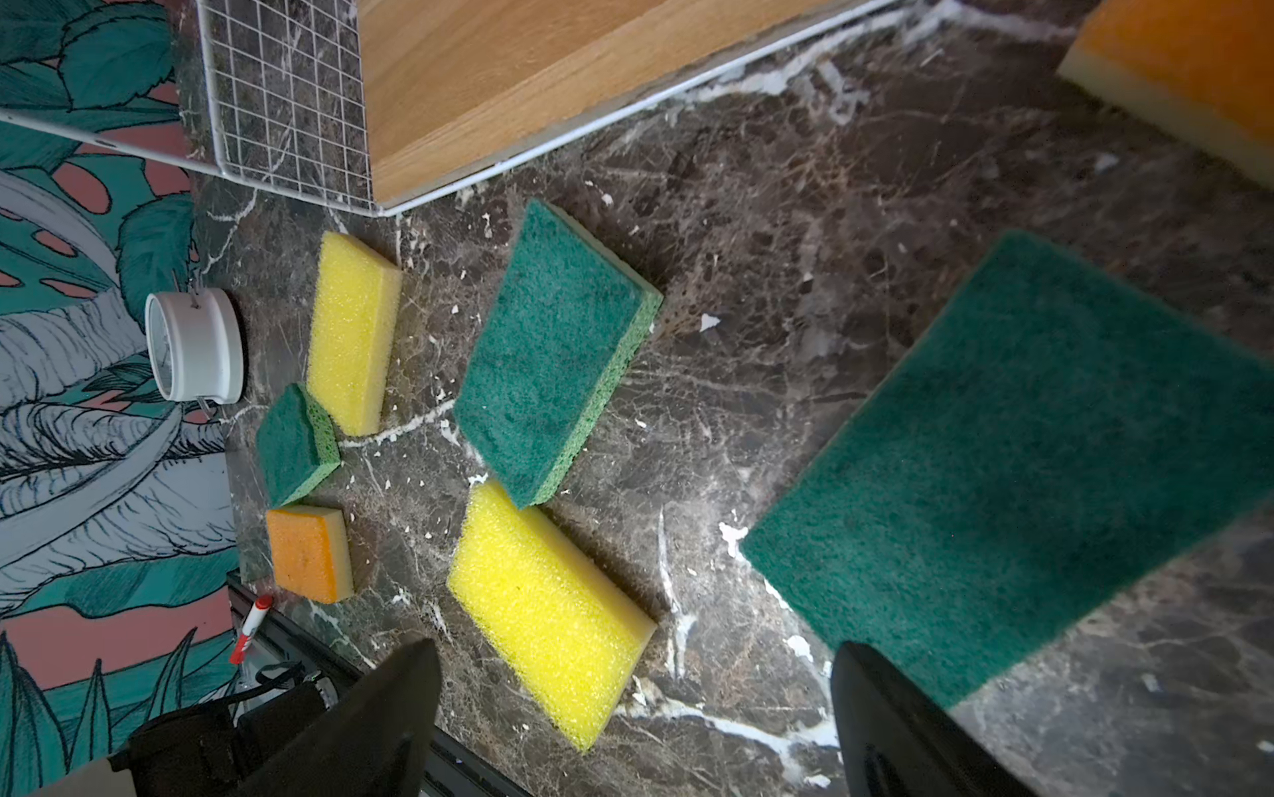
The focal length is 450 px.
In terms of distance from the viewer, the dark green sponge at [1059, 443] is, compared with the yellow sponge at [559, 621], closer.
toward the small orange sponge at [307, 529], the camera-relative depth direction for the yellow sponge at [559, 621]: farther
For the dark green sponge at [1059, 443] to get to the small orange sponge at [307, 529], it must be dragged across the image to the left.
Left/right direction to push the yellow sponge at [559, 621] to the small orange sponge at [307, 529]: left.
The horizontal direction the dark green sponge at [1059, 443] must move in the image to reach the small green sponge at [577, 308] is left.
